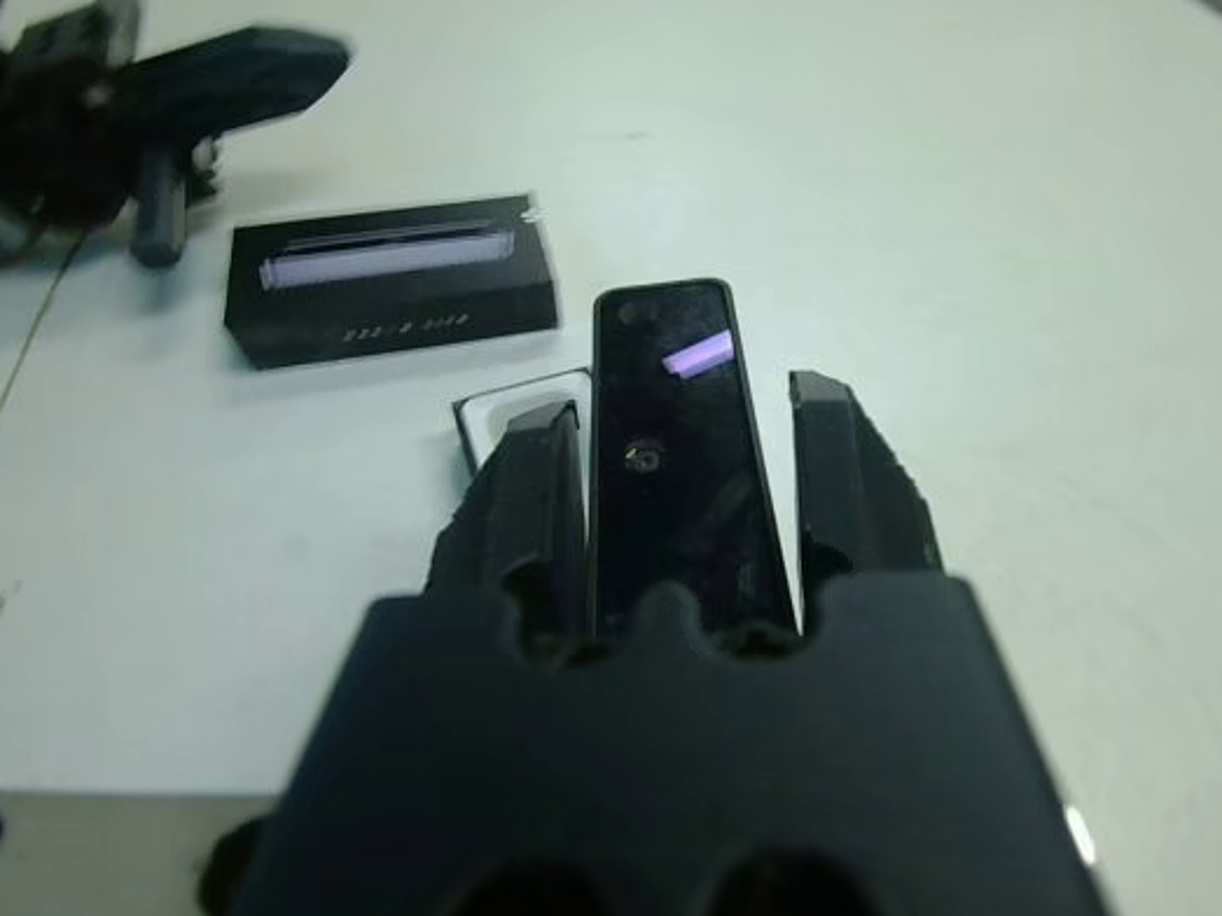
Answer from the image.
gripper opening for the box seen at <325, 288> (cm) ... 5
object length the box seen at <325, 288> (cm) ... 10
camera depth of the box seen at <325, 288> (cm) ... 23
